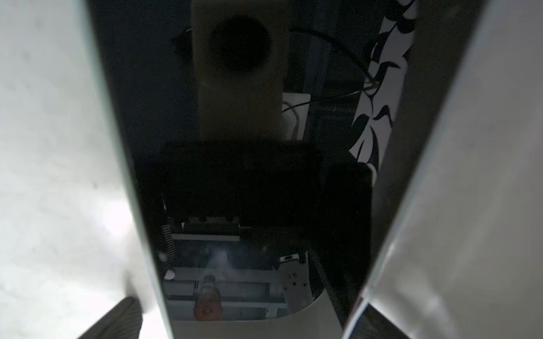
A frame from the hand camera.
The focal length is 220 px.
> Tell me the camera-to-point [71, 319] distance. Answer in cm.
8.9
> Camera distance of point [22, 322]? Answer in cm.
8.7
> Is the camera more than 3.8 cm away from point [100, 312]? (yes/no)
yes
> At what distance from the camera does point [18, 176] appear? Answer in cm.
5.8
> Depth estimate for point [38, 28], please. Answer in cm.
4.5
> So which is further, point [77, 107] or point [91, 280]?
point [91, 280]
